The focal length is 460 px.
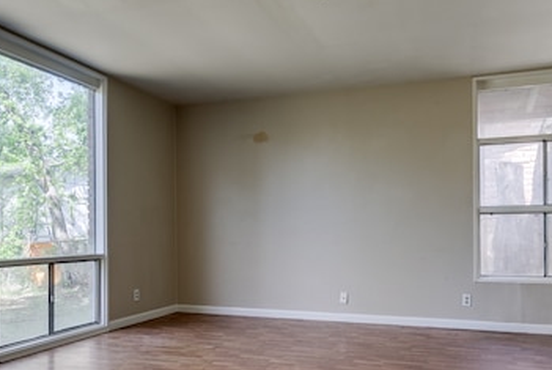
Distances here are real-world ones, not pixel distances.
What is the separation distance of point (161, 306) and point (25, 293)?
6.39ft

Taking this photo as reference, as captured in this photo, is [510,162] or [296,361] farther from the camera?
[510,162]

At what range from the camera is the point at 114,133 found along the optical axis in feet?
16.6

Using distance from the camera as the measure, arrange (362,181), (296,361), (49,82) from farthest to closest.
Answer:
(362,181), (49,82), (296,361)

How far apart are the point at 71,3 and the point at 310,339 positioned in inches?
137

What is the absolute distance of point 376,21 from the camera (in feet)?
12.1

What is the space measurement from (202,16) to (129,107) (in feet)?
6.84

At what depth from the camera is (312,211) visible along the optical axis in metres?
5.48

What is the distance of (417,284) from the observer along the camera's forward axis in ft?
16.3

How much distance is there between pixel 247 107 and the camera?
589cm

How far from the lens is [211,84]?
5.30 m

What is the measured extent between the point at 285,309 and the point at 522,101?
3.50 metres

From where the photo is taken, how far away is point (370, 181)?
527cm

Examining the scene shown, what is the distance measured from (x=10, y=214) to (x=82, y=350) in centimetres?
134

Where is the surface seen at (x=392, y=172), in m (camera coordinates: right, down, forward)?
(1.32, -0.12, 5.19)

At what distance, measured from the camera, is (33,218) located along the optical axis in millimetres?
4124

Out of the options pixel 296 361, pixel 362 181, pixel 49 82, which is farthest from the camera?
pixel 362 181

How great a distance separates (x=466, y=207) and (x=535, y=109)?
1.22m

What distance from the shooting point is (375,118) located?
533 cm

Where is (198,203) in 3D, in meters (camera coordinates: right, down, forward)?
(-1.01, 0.27, 6.01)

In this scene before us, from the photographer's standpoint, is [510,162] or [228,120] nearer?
[510,162]

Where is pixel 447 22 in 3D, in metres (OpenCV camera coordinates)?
(1.34, -1.25, 3.71)

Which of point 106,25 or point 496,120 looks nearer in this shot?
point 106,25
